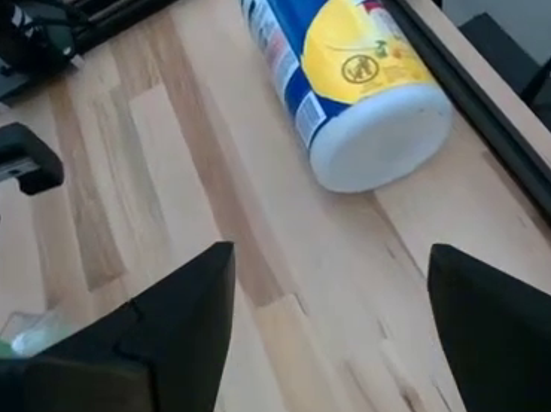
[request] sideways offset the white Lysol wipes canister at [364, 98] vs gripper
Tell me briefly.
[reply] 1.5 in to the right or so.
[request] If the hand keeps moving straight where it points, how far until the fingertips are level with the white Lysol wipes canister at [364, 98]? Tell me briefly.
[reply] Approx. 8.3 in.
